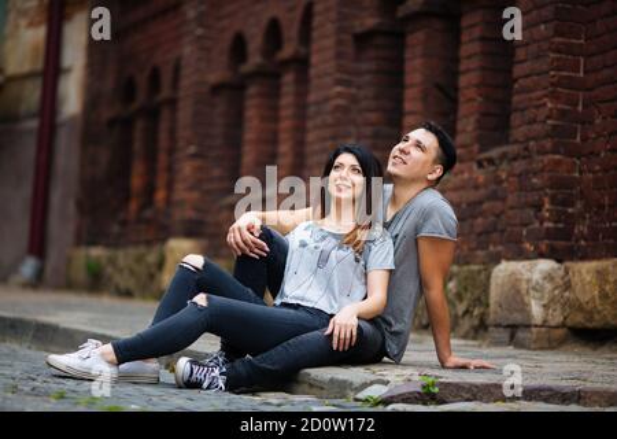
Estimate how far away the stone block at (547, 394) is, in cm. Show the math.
Opposite edges: (522, 393), (579, 395)
Physical size: about 23.1 cm
Size in pixels = sqrt((579 - 522)^2 + (395 - 393)^2) = 57 px
Focal length: about 2240 px
Distance = focal length * physical size / size in pixels = 2240 * 23.1 / 57 = 907.8 cm
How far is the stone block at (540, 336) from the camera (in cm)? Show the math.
Opposite edges: (512, 338), (568, 338)
Physical size: about 34.8 cm
Size in pixels = 568 - 512 = 56 px
Distance = focal length * physical size / size in pixels = 2240 * 34.8 / 56 = 1392.0 cm
